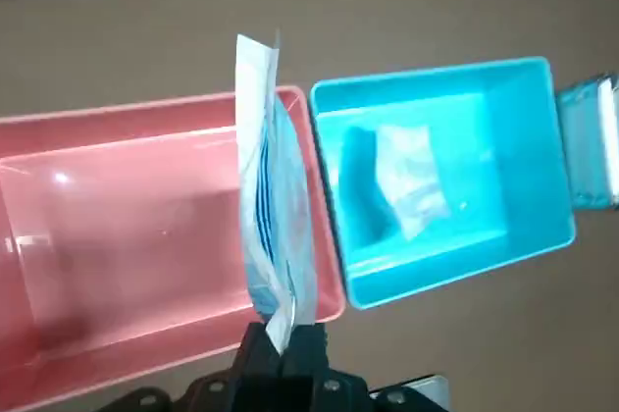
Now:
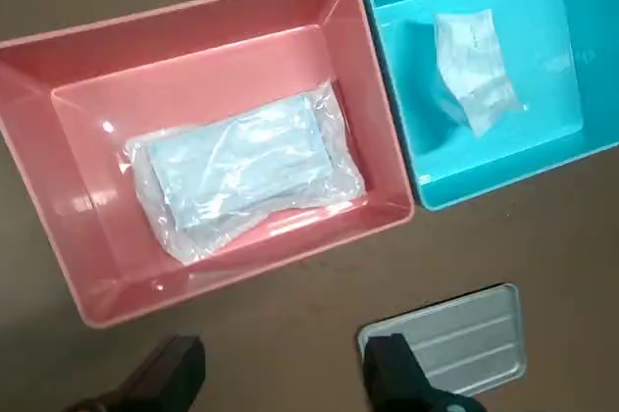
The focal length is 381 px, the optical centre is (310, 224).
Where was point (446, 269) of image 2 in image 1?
[378, 358]
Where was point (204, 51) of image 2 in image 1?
[159, 135]
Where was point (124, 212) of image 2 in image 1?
[53, 282]
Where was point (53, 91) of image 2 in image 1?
[0, 161]
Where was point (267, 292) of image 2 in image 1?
[194, 374]
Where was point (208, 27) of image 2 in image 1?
[162, 119]
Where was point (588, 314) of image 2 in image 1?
[512, 409]
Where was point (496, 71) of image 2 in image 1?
[430, 178]
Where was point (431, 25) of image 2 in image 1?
[373, 133]
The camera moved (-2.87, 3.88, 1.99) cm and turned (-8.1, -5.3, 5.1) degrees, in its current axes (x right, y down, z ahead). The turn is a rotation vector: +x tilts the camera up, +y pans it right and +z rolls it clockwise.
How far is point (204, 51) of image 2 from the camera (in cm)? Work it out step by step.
Match in image 1: (159, 135)
Lens distortion: small
Without the rotation = (159, 135) rotated by (8.1, 5.3, -5.1) degrees = (184, 93)
Disparity in y = 93 - 51 = 42 px
Pixels from centre = 93 - 224 = -131 px
Depth = (focal length * move down - pixels from centre * move ahead) / disparity = (381 * 3.88 - (-131) * 1.99) / 42 = (1478.28 - (-260.69)) / 42 = 1738.97 / 42 = 41.4 cm
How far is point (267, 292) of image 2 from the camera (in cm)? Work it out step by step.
Match in image 1: (194, 374)
Lens distortion: small
Without the rotation = (194, 374) rotated by (8.1, 5.3, -5.1) degrees = (246, 320)
Disparity in y = 320 - 292 = 28 px
Pixels from centre = 320 - 224 = 96 px
Depth = (focal length * move down - pixels from centre * move ahead) / disparity = (381 * 3.88 - 96 * 1.99) / 28 = (1478.28 - 191.04) / 28 = 1287.24 / 28 = 46.0 cm
